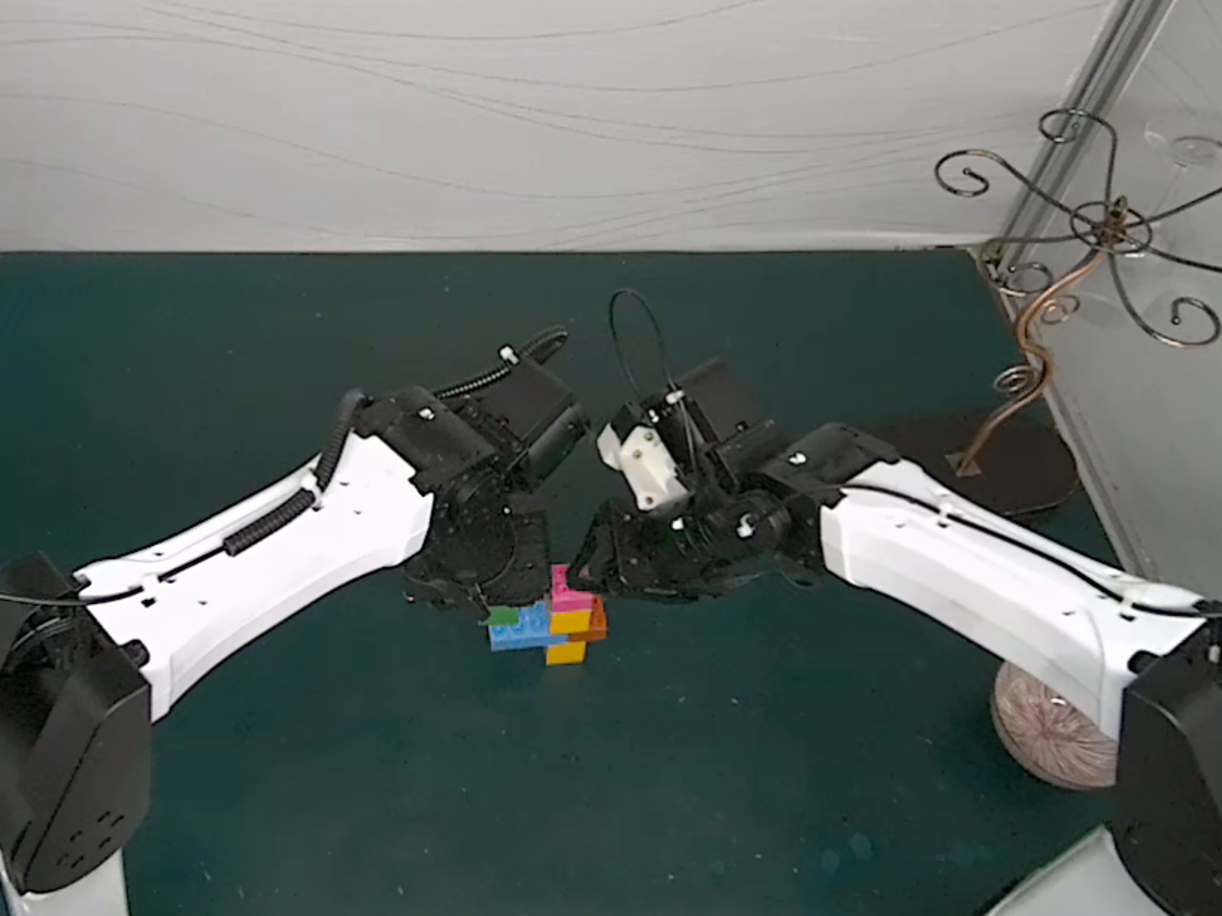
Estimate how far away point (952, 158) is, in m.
0.858
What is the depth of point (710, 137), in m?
1.193
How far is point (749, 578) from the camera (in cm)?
73.2
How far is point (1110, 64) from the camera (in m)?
1.057
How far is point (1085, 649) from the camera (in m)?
0.485
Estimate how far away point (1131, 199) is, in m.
0.805
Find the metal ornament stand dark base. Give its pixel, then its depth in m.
(1013, 446), 1.019 m
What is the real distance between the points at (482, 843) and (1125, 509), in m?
0.721
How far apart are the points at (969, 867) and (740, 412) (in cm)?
42.7
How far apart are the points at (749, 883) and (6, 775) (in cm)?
58.0
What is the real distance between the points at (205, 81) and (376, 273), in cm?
28.0
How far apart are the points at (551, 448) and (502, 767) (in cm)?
34.7
